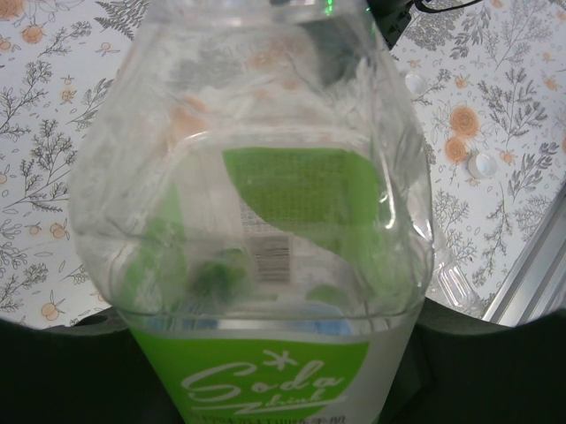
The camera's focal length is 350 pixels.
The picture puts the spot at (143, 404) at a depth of 0.058 m.
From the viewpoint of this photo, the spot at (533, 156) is 0.431 m away.
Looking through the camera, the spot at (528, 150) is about 0.431 m away.
